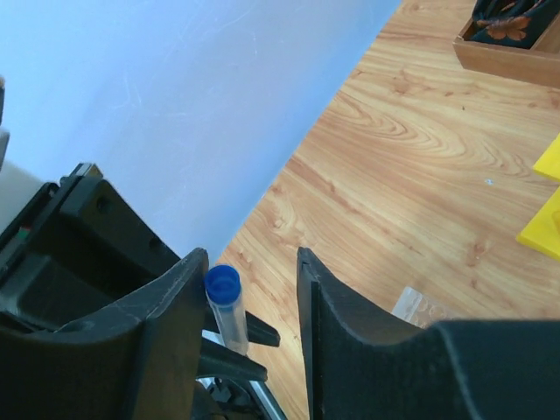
Compute the depth of the blue-capped tube located at (223, 288) in camera coordinates.
A: 8.9 cm B: 13.4 cm C: 4.0 cm D: 6.0 cm

B: 13.4 cm

please estimate depth for the wooden divided tray located at (558, 67)
A: 20.4 cm B: 36.2 cm

B: 36.2 cm

Is the target, the wooden divided tray located at (558, 67), left or right of where the fingers are?
A: right B: left

A: right

